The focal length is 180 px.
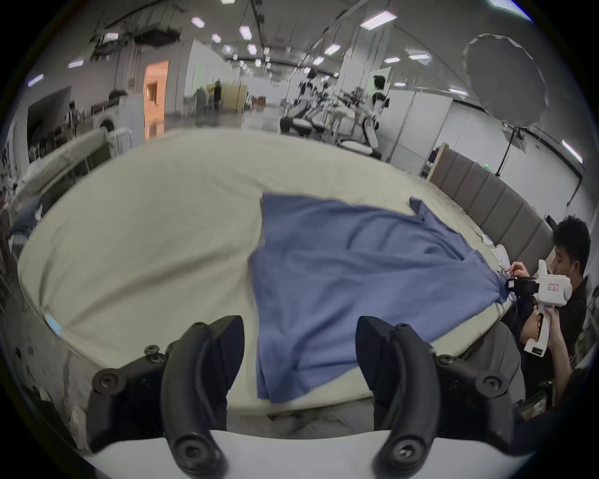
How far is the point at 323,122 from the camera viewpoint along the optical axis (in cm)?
455.4

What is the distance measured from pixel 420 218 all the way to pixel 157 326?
24.44 inches

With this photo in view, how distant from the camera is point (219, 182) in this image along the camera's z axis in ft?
1.175

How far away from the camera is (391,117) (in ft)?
9.873

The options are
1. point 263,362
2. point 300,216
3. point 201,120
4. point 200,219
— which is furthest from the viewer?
point 201,120

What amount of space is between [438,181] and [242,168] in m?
1.458

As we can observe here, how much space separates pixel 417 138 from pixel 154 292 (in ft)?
12.150

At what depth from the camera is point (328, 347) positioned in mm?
162

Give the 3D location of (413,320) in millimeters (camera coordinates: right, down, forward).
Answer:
(159, 112, 197)

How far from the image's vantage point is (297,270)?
8.87 inches

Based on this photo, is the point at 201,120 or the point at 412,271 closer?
the point at 412,271

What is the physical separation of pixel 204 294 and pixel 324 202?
28.3cm

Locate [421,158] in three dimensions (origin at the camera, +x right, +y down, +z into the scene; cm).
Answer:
(207.1, -139.7, 236.1)

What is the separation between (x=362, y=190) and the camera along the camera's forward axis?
0.506 metres

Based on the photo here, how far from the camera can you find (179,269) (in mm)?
186

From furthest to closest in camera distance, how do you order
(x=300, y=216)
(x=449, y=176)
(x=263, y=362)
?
(x=449, y=176) → (x=300, y=216) → (x=263, y=362)

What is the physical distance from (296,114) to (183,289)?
4.176 metres

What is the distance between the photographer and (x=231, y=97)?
5.376m

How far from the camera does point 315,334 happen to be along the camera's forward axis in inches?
6.66

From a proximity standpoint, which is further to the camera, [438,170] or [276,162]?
[438,170]

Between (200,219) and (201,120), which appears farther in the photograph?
(201,120)

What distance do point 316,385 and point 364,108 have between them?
2812mm

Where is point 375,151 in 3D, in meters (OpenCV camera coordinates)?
(1.199, -1.419, 2.419)
